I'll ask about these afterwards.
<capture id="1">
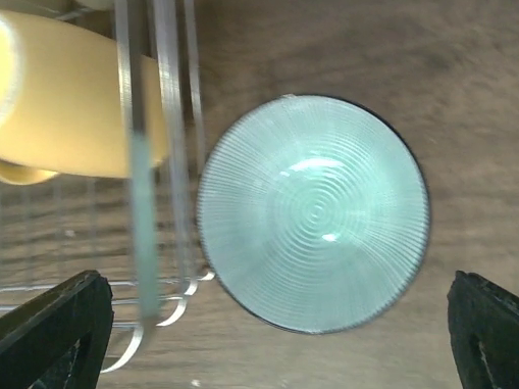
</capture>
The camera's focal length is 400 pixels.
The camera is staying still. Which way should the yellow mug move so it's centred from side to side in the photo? Right.
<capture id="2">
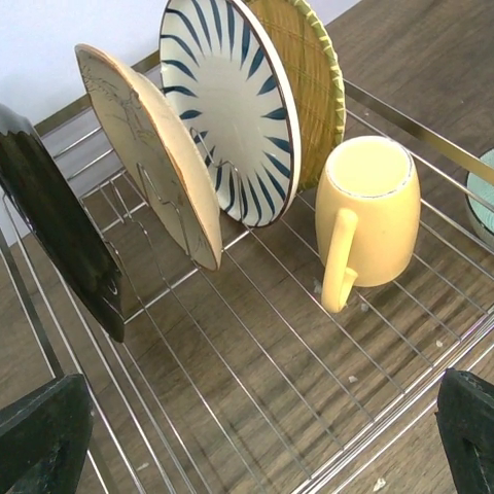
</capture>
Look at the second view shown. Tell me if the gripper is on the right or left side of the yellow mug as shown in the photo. Left.
